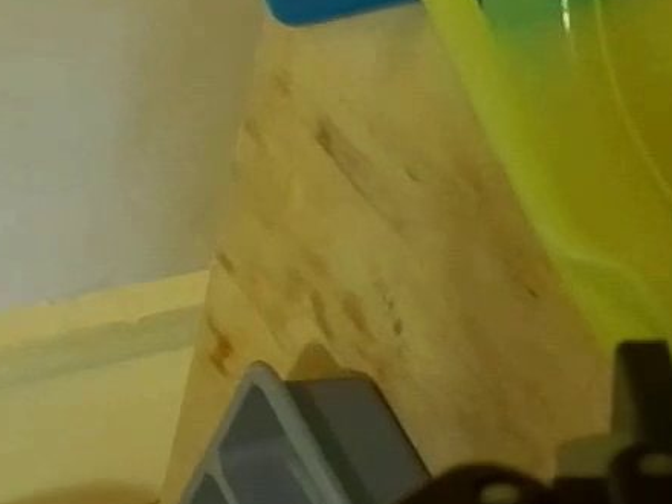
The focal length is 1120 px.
the spot at pixel <500, 306> depth (from camera)	1.1 ft
the spot at pixel <67, 237> z-depth	7.0 ft
nearest to cam (the spot at pixel <374, 339>|the spot at pixel <66, 9>)	the spot at pixel <374, 339>
distance from the spot at pixel <155, 148> to the spot at pixel <524, 483>	6.7 ft
